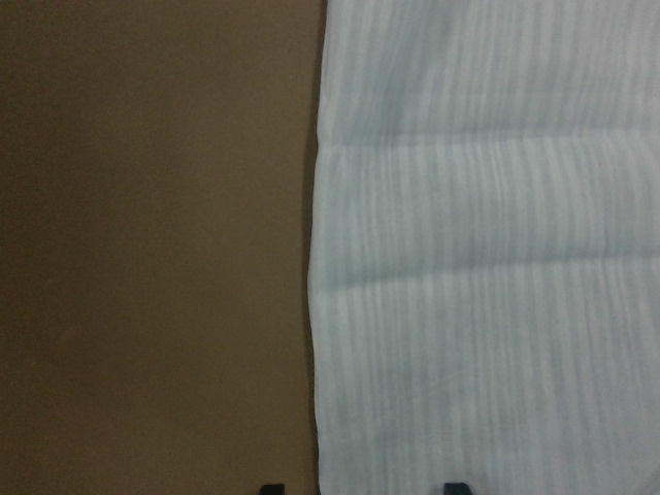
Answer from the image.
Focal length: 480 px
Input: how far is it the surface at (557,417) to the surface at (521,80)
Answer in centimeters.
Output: 11
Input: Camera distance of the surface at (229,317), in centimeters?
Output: 16
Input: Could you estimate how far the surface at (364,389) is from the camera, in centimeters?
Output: 16
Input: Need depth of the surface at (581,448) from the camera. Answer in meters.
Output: 0.15
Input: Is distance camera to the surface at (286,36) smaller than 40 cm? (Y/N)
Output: Y
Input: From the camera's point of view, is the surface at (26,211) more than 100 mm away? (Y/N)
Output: Y
